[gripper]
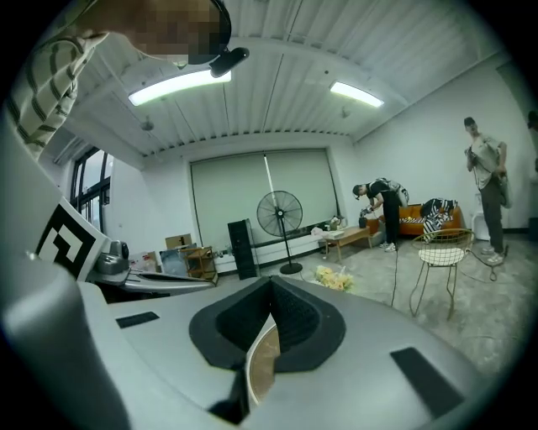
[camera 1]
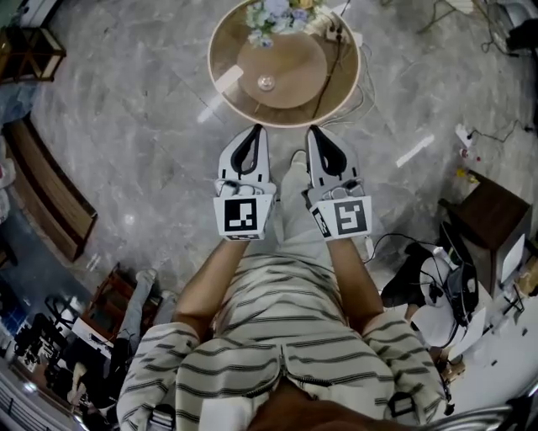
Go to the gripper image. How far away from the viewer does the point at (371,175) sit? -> Approximately 9.2 feet
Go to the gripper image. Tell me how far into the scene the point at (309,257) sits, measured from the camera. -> Approximately 8.2 feet
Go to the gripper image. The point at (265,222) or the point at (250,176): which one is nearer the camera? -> The point at (265,222)
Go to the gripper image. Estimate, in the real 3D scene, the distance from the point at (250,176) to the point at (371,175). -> Approximately 10.3 feet
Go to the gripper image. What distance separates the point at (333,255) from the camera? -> Approximately 7.4 feet
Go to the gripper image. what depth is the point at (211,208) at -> Approximately 8.2 feet
